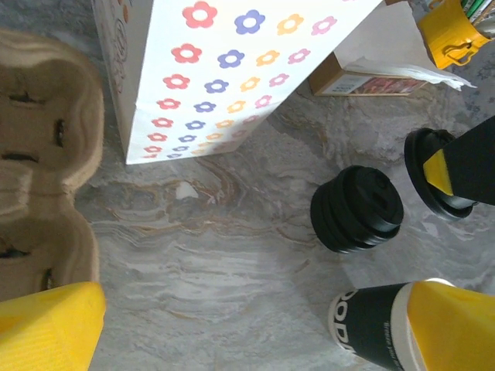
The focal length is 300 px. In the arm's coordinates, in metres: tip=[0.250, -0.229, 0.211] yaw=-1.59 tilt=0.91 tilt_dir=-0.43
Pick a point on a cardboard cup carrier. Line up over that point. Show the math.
Cardboard cup carrier: at (50, 86)
Where the gripper would land: (151, 300)
Gap right in the picture: about -0.099 m
Gap up in the picture: about 0.147 m
Picture right, in the arm's axes = (cos(yaw), sin(yaw)) = (cos(-1.59), sin(-1.59)) = (-0.019, -1.000)
Picture up, in the arm's axes = (-sin(yaw), cos(yaw)) = (1.000, -0.019)
Move = gap right * picture right + gap up * picture up = -0.099 * (-0.019, -1.000) + 0.147 * (1.000, -0.019) = (0.149, 0.096) m
New position = tip + move = (0.250, -0.229) + (0.149, 0.096) = (0.399, -0.133) m
Distance to move = sqrt(0.149^2 + 0.096^2) = 0.177 m
Lined up to begin with (within 0.02 m)? 0.177 >= 0.02, so no
